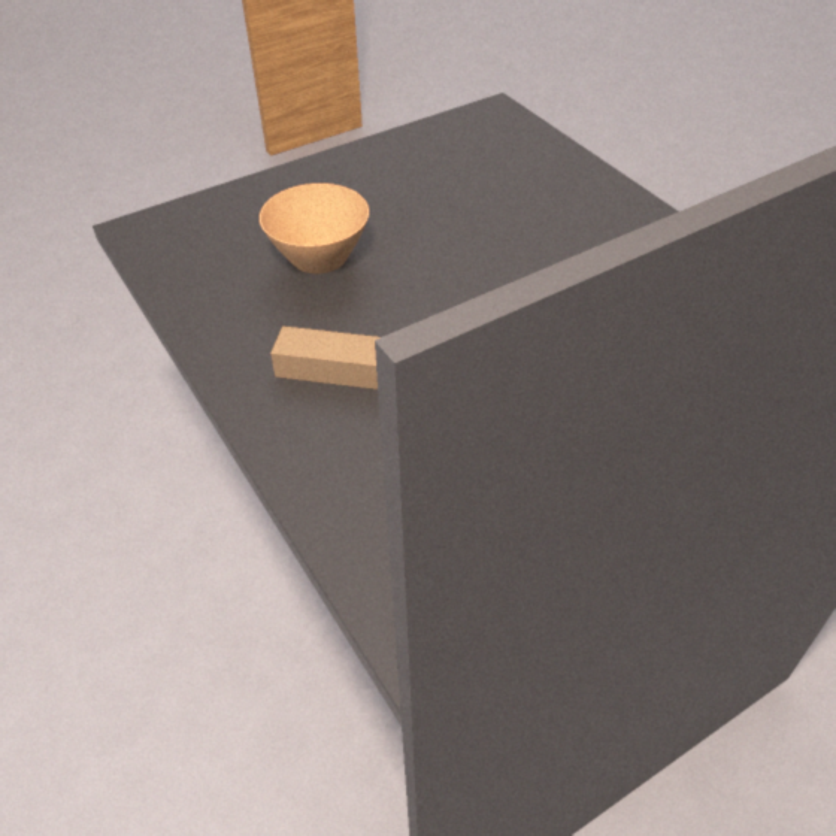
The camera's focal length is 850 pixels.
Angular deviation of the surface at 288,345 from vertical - 90 deg
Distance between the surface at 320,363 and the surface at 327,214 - 33 cm
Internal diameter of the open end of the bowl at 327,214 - 16 cm
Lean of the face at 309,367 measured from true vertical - 0 deg
